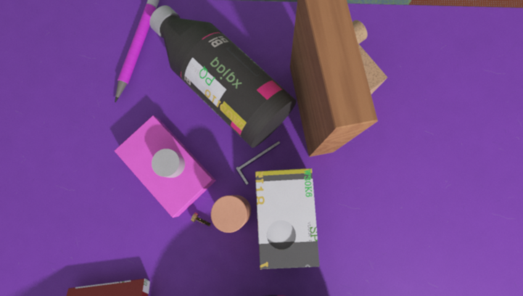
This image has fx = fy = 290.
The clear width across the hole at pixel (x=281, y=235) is 2.7 cm.
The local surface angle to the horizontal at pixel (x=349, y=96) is 0°.
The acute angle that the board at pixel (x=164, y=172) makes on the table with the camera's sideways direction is 46°.
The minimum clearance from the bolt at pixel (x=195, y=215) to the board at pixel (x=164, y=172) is 1.0 cm.
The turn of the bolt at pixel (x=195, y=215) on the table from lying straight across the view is 25°.
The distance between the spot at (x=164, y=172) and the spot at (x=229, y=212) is 7.7 cm.
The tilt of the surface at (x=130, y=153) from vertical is 90°.
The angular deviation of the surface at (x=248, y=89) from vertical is 87°.
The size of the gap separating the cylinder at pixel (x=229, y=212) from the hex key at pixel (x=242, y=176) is 1.2 cm.
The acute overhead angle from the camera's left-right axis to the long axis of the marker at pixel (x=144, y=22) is 74°.
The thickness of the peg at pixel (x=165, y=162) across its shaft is 2.8 cm.
